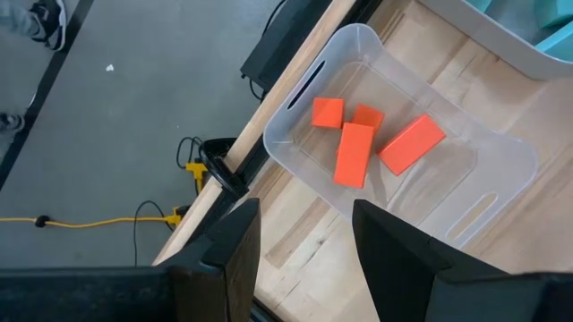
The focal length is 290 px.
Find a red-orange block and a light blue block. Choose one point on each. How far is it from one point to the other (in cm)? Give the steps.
Red-orange block: at (423, 134), depth ≈ 27.8 cm
Light blue block: at (556, 46), depth ≈ 24.8 cm
Gap in the image plane ≈ 12.6 cm
Depth gap = 27.8 − 24.8 = 3.0 cm
Total distance = √(gap in the image plane² + depth gap²) = √(12.6² + 3.0²) = 13.0 cm
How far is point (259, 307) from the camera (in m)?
0.36
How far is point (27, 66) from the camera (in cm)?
154.1
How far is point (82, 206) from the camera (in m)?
1.54
